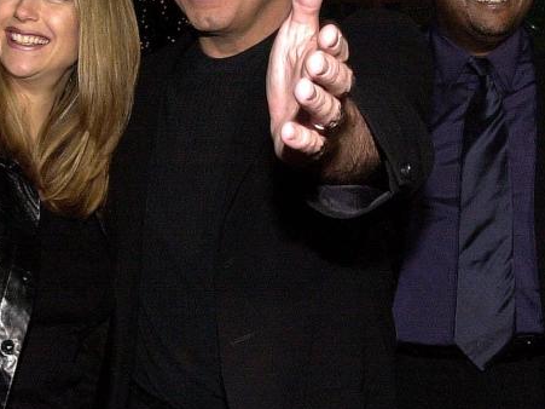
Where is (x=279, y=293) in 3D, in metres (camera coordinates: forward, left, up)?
(2.22, -0.02, -0.18)

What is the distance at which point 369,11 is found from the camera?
234 centimetres

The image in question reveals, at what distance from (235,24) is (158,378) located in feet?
2.64

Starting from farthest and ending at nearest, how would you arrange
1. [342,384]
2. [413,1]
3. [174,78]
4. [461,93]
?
[413,1]
[461,93]
[174,78]
[342,384]

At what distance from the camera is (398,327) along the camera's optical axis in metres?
3.06

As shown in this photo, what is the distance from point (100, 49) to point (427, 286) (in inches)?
43.3

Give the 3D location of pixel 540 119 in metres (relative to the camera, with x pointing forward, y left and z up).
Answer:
(3.10, -0.78, 0.25)

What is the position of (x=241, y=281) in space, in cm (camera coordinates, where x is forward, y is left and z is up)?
(222, 6, -16)

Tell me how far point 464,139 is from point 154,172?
105cm

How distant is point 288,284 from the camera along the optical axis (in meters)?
2.21

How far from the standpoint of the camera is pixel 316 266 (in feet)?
7.28

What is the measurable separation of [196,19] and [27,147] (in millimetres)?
539

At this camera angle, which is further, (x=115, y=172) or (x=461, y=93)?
(x=461, y=93)

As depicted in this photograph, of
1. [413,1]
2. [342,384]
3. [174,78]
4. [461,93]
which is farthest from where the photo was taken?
[413,1]

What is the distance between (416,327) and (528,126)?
68 centimetres

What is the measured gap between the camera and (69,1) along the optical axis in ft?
9.27

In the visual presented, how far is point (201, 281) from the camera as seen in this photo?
7.67 ft

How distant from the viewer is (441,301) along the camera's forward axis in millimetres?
3005

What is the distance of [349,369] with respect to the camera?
222 cm

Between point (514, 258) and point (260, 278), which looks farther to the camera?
point (514, 258)

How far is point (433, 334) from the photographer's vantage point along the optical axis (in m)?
3.01

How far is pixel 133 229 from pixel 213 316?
308 millimetres
